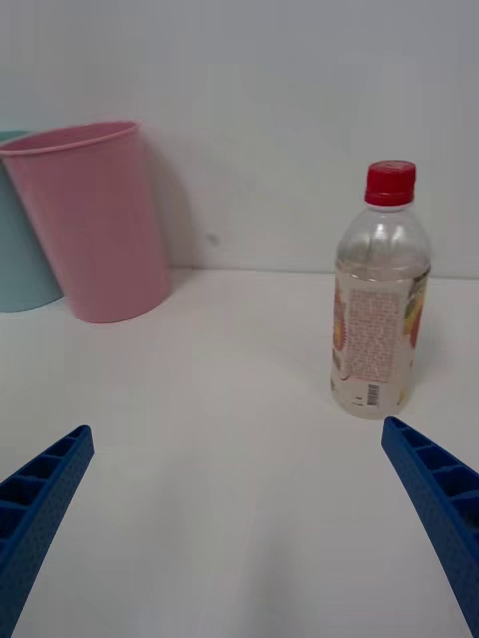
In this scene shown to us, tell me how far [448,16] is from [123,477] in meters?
0.530

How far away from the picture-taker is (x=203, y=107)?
0.491 metres

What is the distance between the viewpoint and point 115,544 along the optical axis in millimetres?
283

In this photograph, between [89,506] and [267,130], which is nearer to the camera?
[89,506]

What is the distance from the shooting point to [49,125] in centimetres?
56.1

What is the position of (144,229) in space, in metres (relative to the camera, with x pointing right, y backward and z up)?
(-0.116, -0.498, 0.117)

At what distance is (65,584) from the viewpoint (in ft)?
0.866

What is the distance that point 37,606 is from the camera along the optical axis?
25.5 cm

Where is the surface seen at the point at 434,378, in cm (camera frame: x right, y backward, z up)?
(19.5, -38.2, -5.5)

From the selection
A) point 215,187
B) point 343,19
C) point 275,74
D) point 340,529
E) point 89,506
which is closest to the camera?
point 340,529

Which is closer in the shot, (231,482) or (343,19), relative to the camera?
(231,482)

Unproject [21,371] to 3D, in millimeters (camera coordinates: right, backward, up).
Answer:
(-254, -464, -59)

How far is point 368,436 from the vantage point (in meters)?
0.336

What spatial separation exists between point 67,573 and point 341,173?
19.45 inches

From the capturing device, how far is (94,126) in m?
0.527

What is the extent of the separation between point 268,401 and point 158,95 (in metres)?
0.408

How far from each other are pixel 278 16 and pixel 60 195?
307 millimetres

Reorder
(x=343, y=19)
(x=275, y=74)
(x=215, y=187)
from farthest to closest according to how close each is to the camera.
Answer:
(x=215, y=187) → (x=275, y=74) → (x=343, y=19)

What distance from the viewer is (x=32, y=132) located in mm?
572

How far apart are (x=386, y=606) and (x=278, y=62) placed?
0.514 metres

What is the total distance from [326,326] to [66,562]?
1.128 feet

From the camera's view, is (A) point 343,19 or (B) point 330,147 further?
(B) point 330,147

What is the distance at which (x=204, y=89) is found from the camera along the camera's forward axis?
48.0 cm
